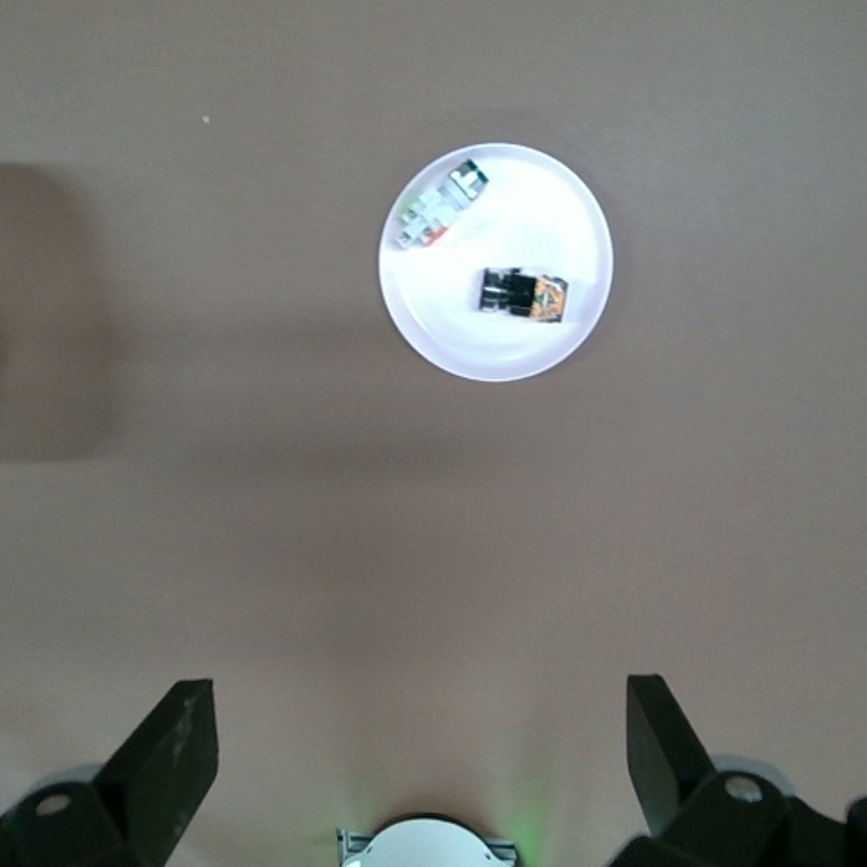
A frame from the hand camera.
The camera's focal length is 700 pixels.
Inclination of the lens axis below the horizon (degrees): 73 degrees
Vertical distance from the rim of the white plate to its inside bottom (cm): 1.4 cm
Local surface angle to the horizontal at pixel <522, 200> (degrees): 10 degrees
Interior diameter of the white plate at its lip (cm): 17.2 cm
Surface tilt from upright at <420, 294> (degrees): 70 degrees
